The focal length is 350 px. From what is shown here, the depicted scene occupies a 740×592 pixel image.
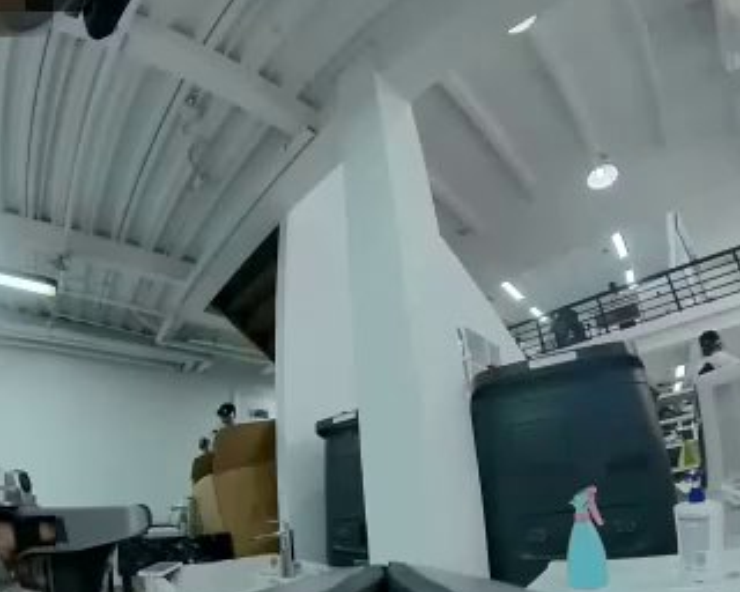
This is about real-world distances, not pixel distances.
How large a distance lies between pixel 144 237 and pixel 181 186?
0.647 metres

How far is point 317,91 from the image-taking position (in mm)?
1808

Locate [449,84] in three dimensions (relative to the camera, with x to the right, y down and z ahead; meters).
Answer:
(0.894, -2.552, 4.044)

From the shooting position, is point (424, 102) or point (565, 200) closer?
point (424, 102)

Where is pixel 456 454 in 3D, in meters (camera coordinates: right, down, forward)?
(0.219, 0.389, 0.792)

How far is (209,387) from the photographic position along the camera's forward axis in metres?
3.974

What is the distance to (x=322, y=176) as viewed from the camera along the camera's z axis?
1.970m

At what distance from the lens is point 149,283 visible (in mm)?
2980

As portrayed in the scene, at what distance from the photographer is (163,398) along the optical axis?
3.571 m

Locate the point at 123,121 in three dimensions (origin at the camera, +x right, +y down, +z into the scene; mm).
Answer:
(-1324, -1029, 1728)

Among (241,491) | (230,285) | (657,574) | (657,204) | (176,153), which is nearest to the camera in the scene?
(657,574)

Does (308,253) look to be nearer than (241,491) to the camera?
No

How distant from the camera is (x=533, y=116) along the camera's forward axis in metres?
4.349

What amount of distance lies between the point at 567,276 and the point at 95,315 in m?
6.918

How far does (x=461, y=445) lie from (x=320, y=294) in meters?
1.390

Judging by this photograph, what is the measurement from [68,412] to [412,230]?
391.5cm

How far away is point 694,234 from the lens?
4.671 metres

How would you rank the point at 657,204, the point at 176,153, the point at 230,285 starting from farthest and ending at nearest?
the point at 657,204 > the point at 230,285 > the point at 176,153

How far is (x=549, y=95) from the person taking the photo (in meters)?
4.076

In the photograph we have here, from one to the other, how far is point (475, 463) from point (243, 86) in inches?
71.69

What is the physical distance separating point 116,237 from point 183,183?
814 millimetres

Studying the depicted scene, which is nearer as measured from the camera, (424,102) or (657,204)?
(424,102)

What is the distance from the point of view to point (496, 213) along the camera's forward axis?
5.772 metres
